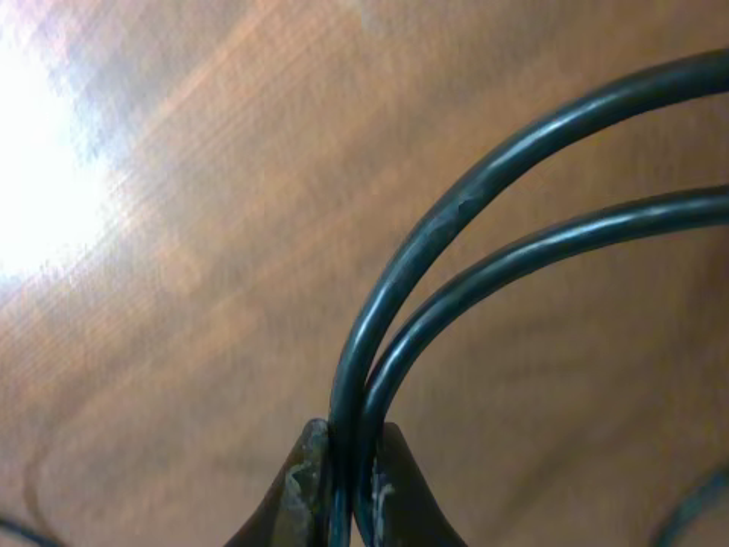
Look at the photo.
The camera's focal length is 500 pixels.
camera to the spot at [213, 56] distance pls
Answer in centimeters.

I'd estimate 16.4 centimeters.

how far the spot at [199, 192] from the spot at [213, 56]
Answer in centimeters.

About 4.7 centimeters apart.

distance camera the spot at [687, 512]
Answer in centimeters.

20.7 centimeters, roughly.

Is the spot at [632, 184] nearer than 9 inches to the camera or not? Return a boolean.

True

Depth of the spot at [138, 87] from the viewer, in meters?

0.171 meters or so.

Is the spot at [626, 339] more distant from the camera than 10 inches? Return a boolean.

False

